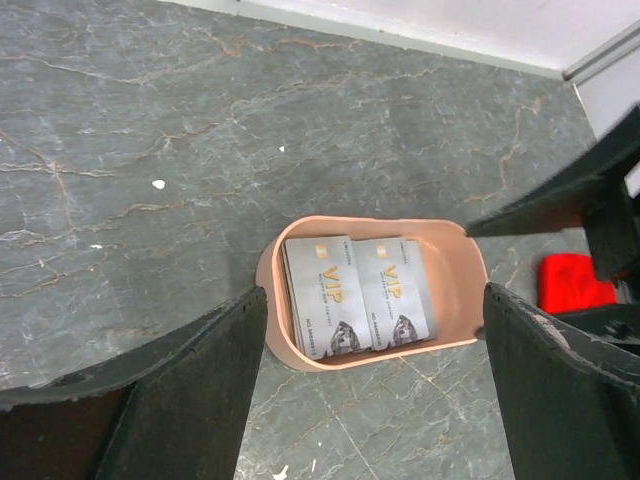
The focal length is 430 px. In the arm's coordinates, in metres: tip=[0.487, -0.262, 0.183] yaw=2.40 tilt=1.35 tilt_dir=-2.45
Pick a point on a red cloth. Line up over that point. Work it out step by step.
Red cloth: pixel (573, 290)
Where the gripper would land: (237, 361)
Error right in the picture: about 0.357 m
Error up in the picture: about 0.105 m
Picture right, in the arm's axes = (cos(yaw), sin(yaw)) = (cos(2.40), sin(2.40)) = (-0.737, 0.675)
Picture up, in the arm's axes = (-sin(yaw), cos(yaw)) = (-0.675, -0.737)
Move = error right * picture right + error up * picture up = 0.357 * (-0.737, 0.675) + 0.105 * (-0.675, -0.737) = (-0.334, 0.164) m
Target = tip + move = (0.487, -0.262) + (-0.334, 0.164) = (0.153, -0.098) m
Distance to move = sqrt((-0.334)^2 + 0.164^2) = 0.372 m
Lined up already (within 0.02 m)? 0.372 >= 0.02, so no
